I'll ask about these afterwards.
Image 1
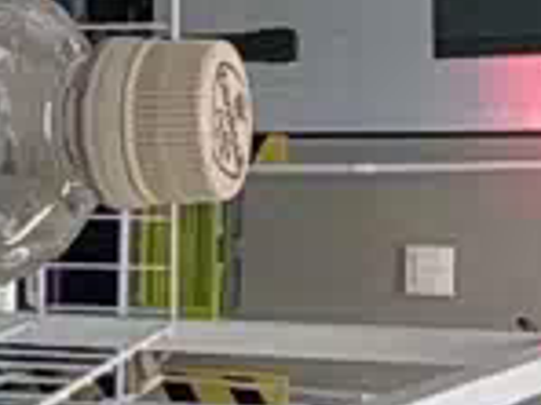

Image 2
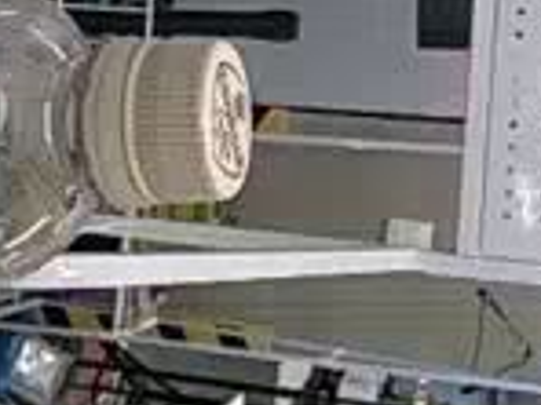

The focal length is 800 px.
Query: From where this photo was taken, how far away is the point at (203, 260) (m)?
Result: 0.43 m
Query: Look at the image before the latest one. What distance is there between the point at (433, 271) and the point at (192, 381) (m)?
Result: 0.67 m
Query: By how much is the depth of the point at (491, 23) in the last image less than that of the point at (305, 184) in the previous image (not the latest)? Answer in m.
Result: 1.54 m
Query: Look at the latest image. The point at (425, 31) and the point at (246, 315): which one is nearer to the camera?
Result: the point at (425, 31)
